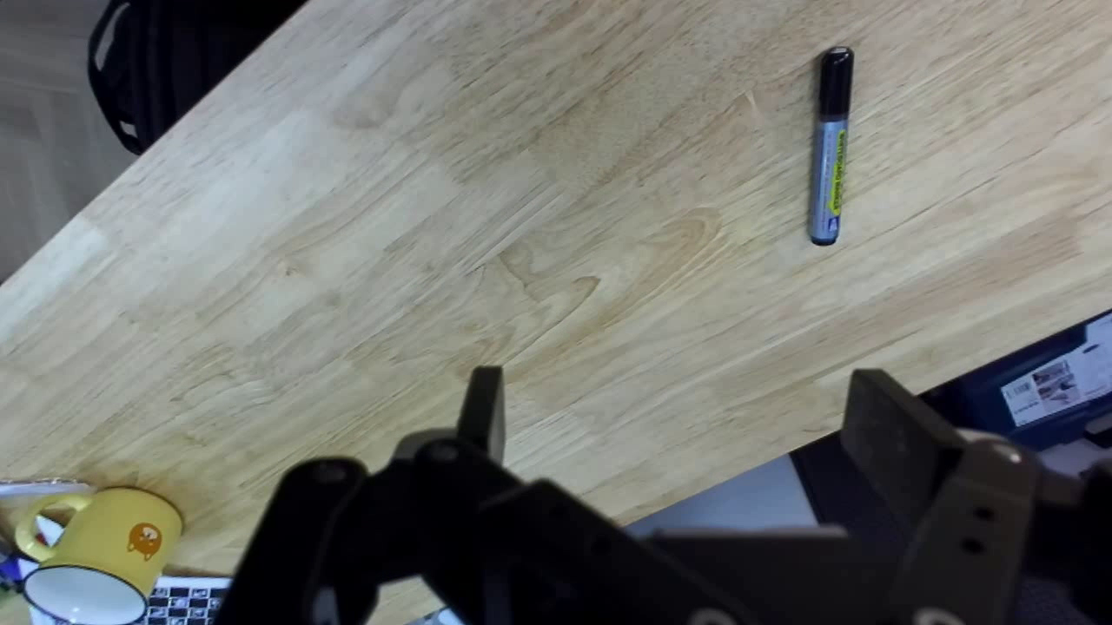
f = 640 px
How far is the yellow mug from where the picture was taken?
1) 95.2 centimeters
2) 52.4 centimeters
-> 2)
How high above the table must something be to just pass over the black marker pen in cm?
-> 1.9 centimeters
